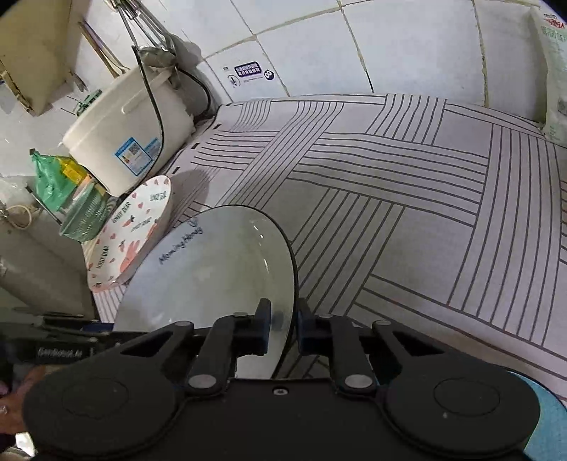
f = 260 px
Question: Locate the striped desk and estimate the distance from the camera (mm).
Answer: (408, 219), 168 mm

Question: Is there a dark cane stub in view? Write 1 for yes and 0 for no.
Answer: 0

